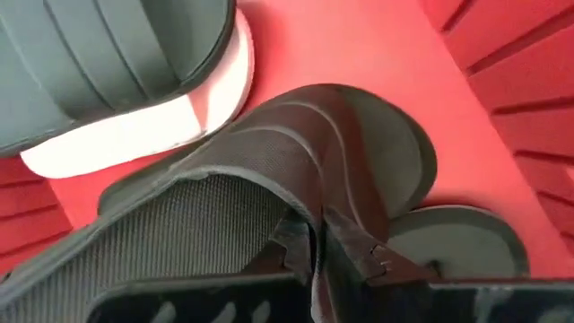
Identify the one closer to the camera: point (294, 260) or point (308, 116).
point (294, 260)

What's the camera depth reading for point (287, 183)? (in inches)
3.7

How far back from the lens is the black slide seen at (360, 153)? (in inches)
8.0

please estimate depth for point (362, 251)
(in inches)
2.7

